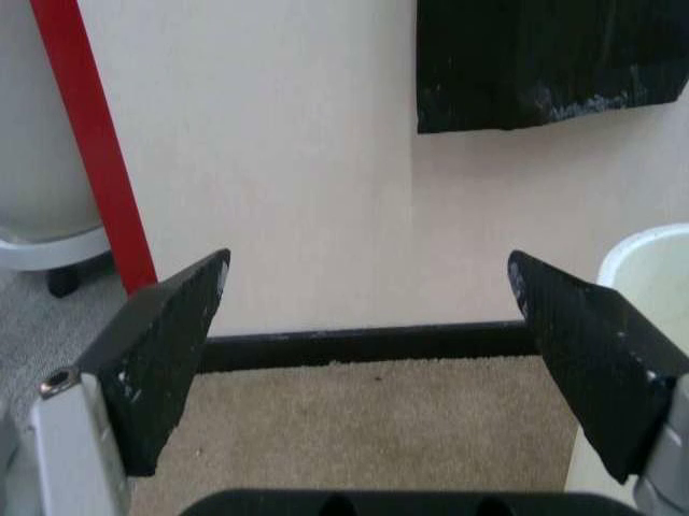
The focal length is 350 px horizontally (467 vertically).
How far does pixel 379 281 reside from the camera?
20.98 inches

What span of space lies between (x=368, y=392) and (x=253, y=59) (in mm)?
389

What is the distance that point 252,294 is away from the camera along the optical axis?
0.54 m

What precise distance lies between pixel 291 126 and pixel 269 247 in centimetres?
13.9

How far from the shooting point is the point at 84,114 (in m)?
0.57

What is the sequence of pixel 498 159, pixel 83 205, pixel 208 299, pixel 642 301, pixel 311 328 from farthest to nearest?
pixel 83 205
pixel 311 328
pixel 498 159
pixel 642 301
pixel 208 299

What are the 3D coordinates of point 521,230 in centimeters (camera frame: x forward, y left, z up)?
(49.7, -25.5, 3.2)

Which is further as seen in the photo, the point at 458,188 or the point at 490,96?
the point at 458,188

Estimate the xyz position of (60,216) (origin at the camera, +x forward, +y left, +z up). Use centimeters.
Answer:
(72.2, 59.3, 6.9)

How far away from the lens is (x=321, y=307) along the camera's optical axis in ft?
1.81

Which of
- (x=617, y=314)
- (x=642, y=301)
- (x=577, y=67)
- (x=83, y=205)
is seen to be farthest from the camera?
(x=83, y=205)

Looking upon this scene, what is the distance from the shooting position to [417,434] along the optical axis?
0.49m

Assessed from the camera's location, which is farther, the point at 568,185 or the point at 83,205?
the point at 83,205

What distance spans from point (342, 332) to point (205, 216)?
0.25m

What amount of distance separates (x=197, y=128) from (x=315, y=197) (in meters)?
0.17

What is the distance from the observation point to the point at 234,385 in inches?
22.37

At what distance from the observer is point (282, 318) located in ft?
1.84

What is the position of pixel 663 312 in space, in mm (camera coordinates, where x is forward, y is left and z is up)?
(294, -271, -33)

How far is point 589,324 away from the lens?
8.6cm

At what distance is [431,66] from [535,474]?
0.40m

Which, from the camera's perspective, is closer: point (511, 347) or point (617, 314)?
point (617, 314)

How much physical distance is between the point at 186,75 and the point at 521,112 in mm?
388

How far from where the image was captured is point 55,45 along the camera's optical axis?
1.751ft
